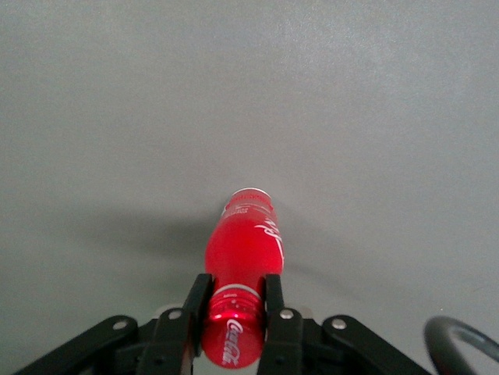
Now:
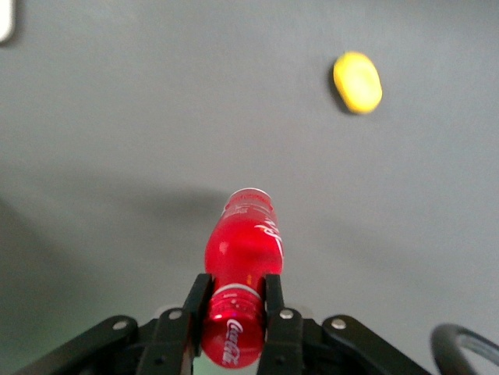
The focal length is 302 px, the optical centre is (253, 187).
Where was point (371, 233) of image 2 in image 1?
[375, 145]
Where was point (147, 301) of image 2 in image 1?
[17, 283]
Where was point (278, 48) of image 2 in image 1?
out of view
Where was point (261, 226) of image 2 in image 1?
moved
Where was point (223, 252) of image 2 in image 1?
moved
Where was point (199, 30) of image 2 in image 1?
out of view
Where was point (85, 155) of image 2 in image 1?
out of view
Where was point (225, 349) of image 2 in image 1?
moved
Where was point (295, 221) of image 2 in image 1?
[243, 129]
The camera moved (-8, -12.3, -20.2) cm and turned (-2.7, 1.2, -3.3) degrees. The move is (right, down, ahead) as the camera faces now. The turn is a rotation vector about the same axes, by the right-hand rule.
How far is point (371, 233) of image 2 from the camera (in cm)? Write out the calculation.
Match in image 1: (375, 145)
Lens distortion: small
Without the rotation = (375, 145) rotated by (2.7, -1.2, 3.3) degrees = (371, 138)
Shift in y = 138 - 233 = -95 px
Pixels from centre = 138 - 187 = -49 px
Depth = (focal length × move down - pixels from centre × move ahead) / shift = (302 × (-12.3) - (-49) × (-20.2)) / (-95) = (-3714.6 - 989.8) / (-95) = -4704.4 / (-95) = 49.5 cm
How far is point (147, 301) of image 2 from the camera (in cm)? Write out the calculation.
Match in image 1: (17, 283)
Lens distortion: small
Without the rotation = (17, 283) rotated by (2.7, -1.2, 3.3) degrees = (5, 255)
Shift in x = 5 - 147 = -142 px
Pixels from centre = 5 - 253 = -248 px
Depth = (focal length × move right - pixels from centre × move ahead) / shift = (302 × (-8) - (-248) × (-20.2)) / (-142) = (-2416 - 5009.6) / (-142) = -7425.6 / (-142) = 52.3 cm
